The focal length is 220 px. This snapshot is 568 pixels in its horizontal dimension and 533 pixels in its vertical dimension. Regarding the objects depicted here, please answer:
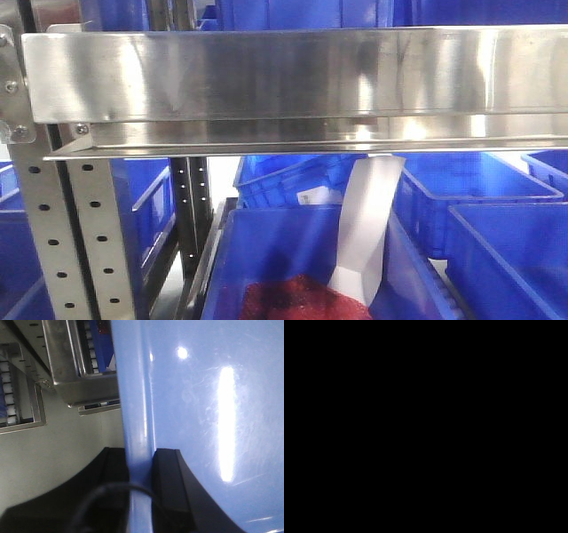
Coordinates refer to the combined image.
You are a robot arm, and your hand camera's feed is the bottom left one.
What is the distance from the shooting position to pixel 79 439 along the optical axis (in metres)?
1.066

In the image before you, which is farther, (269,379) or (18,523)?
(269,379)

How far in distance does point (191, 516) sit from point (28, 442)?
3.561 feet

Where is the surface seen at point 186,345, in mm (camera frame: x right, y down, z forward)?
(34, -49, 150)

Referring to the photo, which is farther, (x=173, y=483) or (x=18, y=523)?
(x=173, y=483)

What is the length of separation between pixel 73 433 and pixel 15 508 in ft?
3.396

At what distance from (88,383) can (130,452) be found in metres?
0.194

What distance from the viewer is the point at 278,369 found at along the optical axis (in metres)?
0.166

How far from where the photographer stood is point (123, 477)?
0.090 m

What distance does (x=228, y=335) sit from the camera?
156 millimetres

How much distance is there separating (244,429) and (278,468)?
0.155 feet

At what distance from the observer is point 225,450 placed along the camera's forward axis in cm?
16.5

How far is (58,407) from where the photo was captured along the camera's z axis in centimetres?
105.6

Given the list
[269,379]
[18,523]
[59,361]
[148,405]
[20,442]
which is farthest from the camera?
[20,442]

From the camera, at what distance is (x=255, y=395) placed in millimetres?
164

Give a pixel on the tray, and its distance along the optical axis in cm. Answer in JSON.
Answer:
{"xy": [199, 409], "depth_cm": 15.7}

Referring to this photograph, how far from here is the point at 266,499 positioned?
18.2 centimetres

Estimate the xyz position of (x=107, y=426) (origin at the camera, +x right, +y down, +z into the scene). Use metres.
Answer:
(-0.152, 0.047, 1.131)
